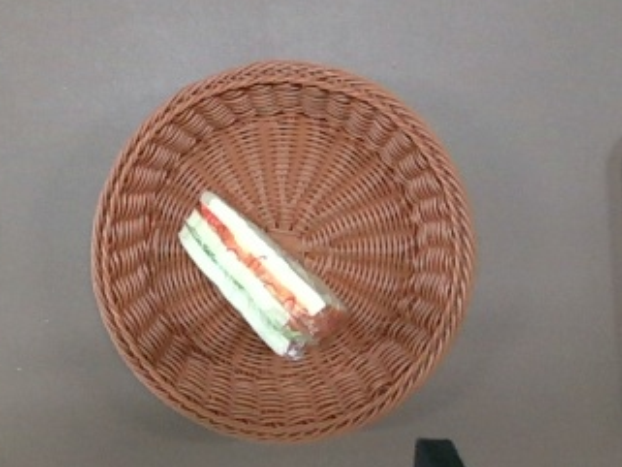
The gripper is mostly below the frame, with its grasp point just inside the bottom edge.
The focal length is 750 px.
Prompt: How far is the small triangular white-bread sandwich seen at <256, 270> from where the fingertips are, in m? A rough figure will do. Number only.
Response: 0.38

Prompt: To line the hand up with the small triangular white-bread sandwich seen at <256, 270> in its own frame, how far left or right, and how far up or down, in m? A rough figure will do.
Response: 0.02 right, 0.05 down

